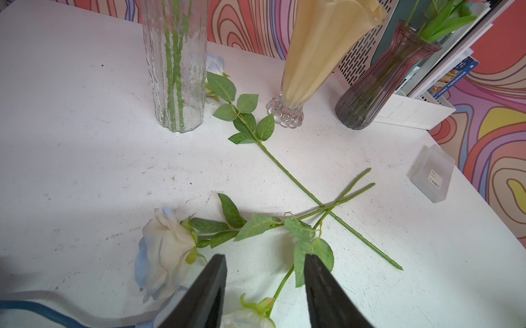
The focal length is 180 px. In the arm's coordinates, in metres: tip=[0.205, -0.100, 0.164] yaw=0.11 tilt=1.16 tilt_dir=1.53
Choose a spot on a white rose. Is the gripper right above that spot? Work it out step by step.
White rose: at (167, 244)
Going straight down, the gripper lands at: (220, 293)
Error right in the picture ≈ -0.061 m
Error up in the picture ≈ 0.030 m
Picture right, in the arm's axes = (cos(yaw), sin(yaw)) = (cos(0.11), sin(0.11)) = (0.994, 0.110)
Picture up, in the arm's axes = (-sin(yaw), cos(yaw)) = (-0.110, 0.994)
Move = error right * picture right + error up * picture up = -0.061 * (0.994, 0.110) + 0.030 * (-0.110, 0.994) = (-0.064, 0.023) m
Target = tip + move = (0.205, -0.100) + (-0.064, 0.023) = (0.141, -0.077) m
Distance to move = sqrt((-0.064)^2 + 0.023^2) = 0.068 m
Lined up (within 0.02 m)? 0.068 >= 0.02, so no
